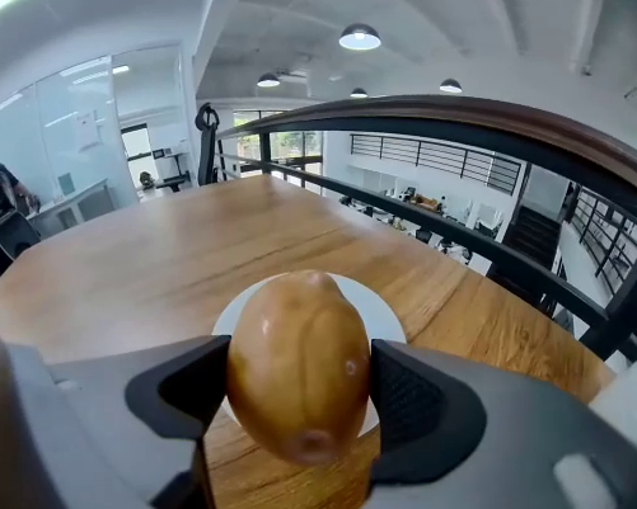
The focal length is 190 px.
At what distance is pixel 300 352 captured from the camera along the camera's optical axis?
0.070 meters

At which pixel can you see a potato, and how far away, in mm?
(298, 363), 68 mm

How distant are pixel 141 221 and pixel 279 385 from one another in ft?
1.738

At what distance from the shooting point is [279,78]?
153.05 inches

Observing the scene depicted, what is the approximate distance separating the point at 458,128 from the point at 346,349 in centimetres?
35.6

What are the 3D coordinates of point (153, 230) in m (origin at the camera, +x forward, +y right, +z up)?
(0.321, -0.350, 0.049)

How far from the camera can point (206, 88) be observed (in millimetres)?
3367

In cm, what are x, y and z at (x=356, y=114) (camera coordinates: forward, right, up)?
(37.4, 9.2, 31.5)

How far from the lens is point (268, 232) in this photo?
314 millimetres

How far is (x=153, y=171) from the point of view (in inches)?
161.04

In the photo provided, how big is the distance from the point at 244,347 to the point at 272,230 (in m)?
0.265

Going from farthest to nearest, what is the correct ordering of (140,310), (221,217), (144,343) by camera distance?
(221,217) → (140,310) → (144,343)

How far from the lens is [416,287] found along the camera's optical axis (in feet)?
0.705

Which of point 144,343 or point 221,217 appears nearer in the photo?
point 144,343

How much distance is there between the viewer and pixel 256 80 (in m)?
3.726

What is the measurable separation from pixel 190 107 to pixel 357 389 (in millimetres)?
3179

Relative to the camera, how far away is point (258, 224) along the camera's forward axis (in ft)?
1.120

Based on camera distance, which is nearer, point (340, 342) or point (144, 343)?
point (340, 342)
